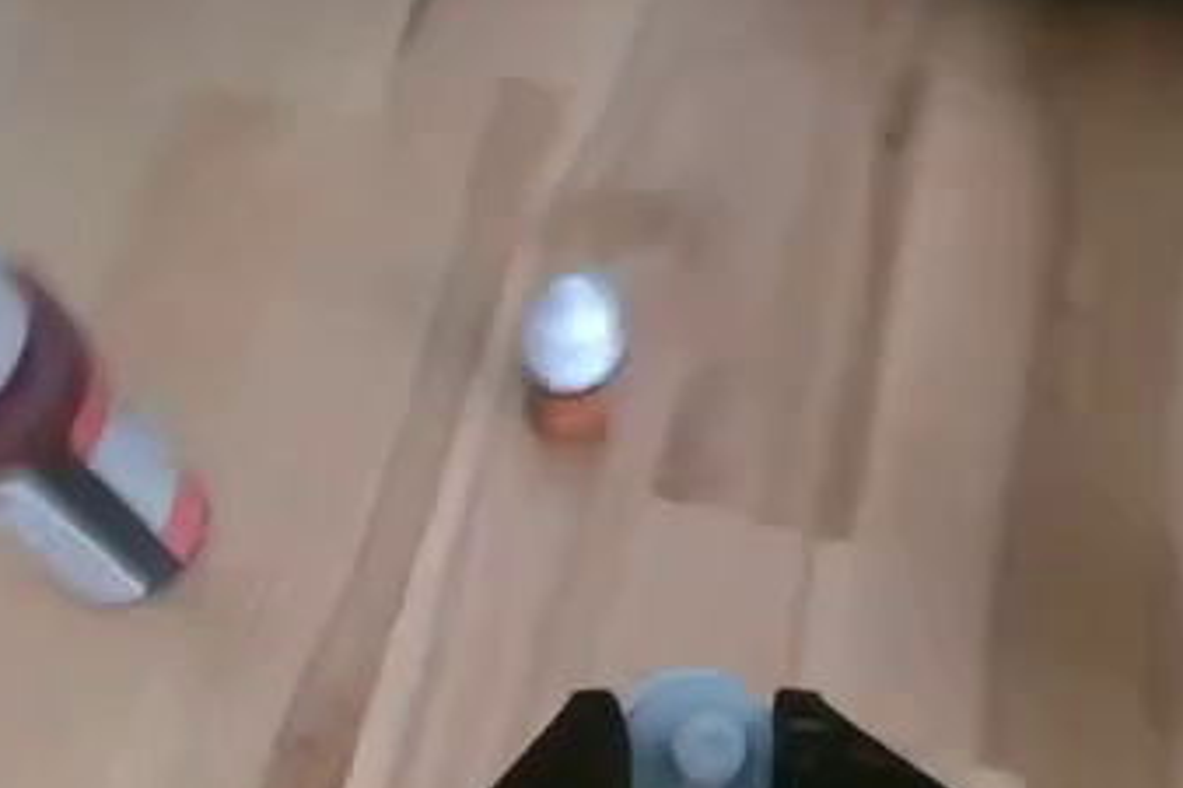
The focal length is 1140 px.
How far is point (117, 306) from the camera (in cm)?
25.8
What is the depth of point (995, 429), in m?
0.260
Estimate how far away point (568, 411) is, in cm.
23.6
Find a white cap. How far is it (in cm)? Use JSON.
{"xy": [572, 327], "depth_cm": 21.0}
